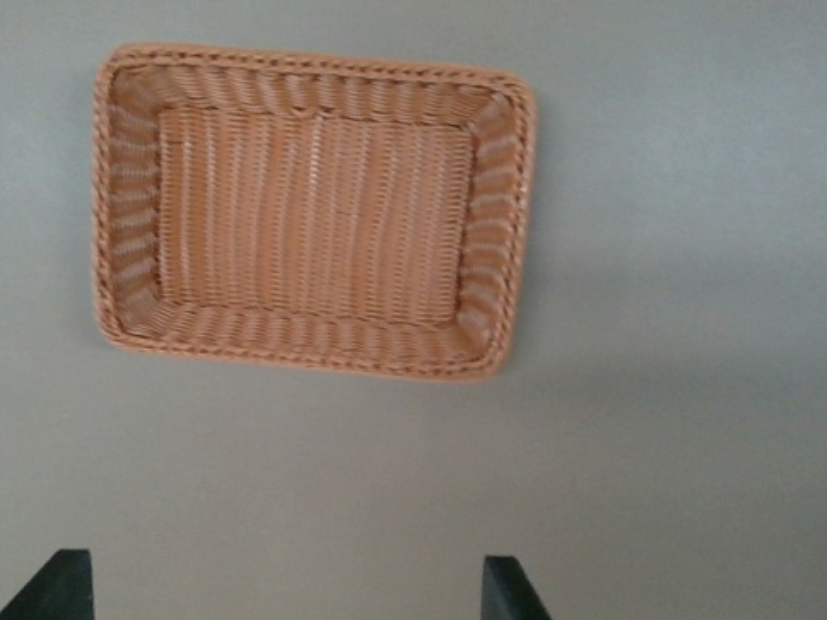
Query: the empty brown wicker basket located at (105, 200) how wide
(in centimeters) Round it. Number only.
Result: 24
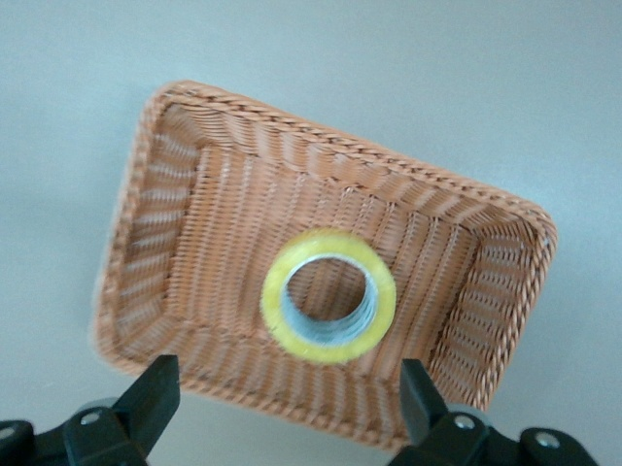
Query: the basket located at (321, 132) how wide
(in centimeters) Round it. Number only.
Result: 24
